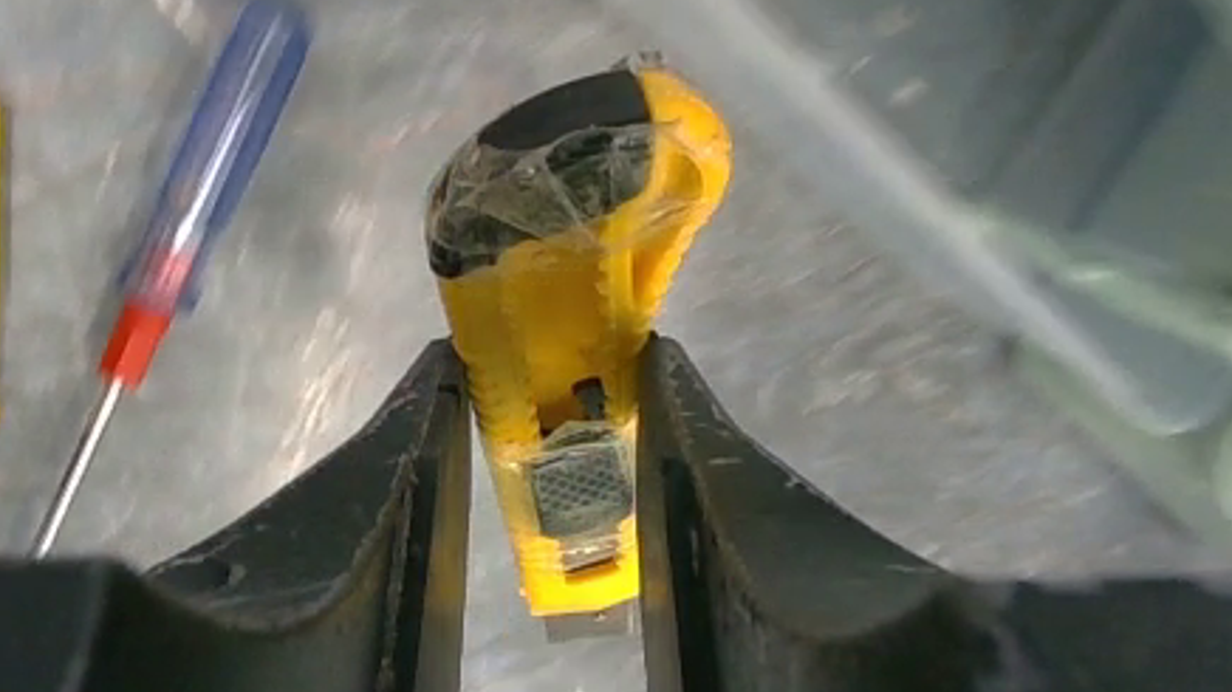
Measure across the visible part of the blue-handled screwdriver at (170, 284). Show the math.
Real span ≈ 1.9 cm
Endpoints: (129, 266), (195, 296)
Span in pixels = √((195 − 129)² + (296 − 266)²) = 72 px
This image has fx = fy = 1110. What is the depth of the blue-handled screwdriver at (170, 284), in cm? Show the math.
Distance = focal length × real span ÷ span in pixels = 1110 × 1.9 ÷ 72 = 29.3 cm
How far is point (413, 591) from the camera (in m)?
0.09
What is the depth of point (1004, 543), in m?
0.44
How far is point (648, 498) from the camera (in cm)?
12.3
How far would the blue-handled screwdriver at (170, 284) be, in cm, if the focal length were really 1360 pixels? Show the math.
Distance = focal length × real span ÷ span in pixels = 1360 × 1.9 ÷ 72 = 35.9 cm
